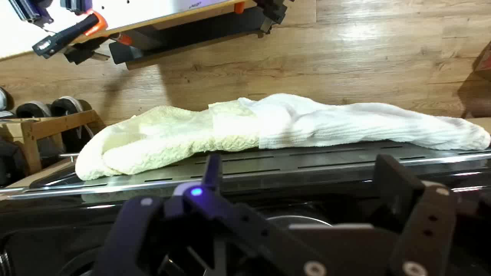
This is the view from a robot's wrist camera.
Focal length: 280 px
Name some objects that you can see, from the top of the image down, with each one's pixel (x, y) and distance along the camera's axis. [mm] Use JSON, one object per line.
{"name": "black clamp", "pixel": [49, 45], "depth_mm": 434}
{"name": "black clamp", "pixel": [77, 53], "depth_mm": 510}
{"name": "black shoe", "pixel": [4, 105], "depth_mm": 1277}
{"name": "black shoe", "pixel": [32, 109], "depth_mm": 1200}
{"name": "black shoe", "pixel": [4, 114], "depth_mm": 1233}
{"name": "white towel", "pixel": [160, 137], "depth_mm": 405}
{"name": "black shoe", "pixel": [74, 140], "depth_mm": 1183}
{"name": "black stove", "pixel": [63, 233], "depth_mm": 349}

